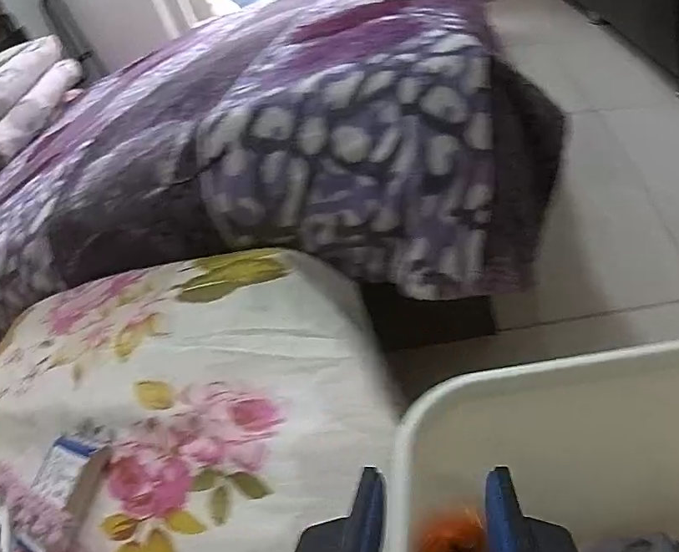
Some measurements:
point-to-point distance the white bin at (x=604, y=365)–the point at (x=259, y=442) (centimeters)	20.3
range to the white bin at (x=604, y=365) (centimeters)	24.1
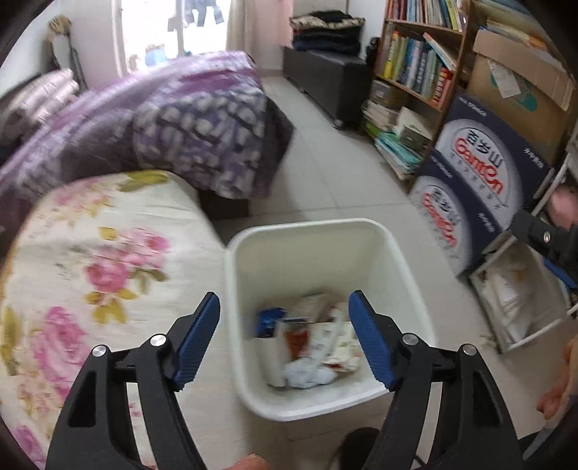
point-to-point distance the point at (x=216, y=118)–the floral cushion at (x=98, y=268) (centimeters)	33.9
range to the white trash bin at (x=314, y=235) (centimeters)	30.0
